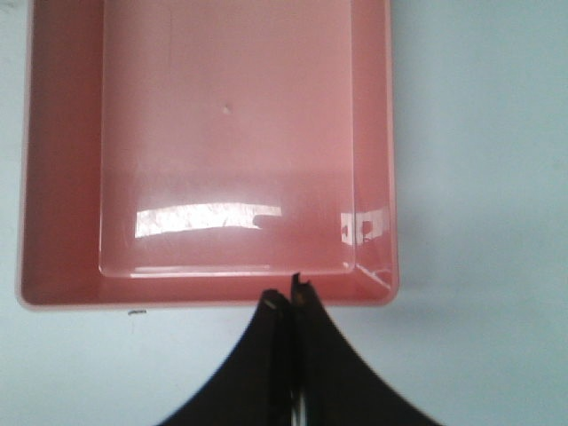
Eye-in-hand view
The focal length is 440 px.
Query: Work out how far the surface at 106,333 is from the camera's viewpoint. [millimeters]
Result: 368
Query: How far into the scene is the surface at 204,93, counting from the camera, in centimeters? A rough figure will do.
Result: 38
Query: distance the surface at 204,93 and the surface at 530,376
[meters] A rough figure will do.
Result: 0.36
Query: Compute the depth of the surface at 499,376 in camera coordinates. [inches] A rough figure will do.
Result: 14
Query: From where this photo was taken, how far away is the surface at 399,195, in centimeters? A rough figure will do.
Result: 38
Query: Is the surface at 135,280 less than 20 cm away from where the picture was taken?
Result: Nope
